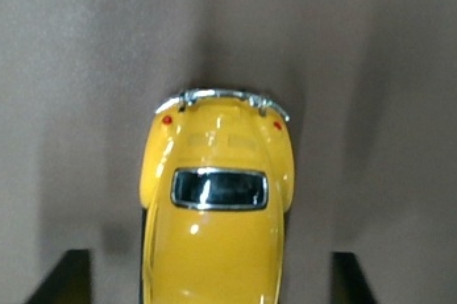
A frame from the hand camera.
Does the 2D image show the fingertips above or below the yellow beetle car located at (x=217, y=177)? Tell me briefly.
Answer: In the 2D image, the fingertips are below the yellow beetle car located at (x=217, y=177).
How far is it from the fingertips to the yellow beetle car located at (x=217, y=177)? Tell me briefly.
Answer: The separation between the fingertips and the yellow beetle car located at (x=217, y=177) measures 4.9cm.
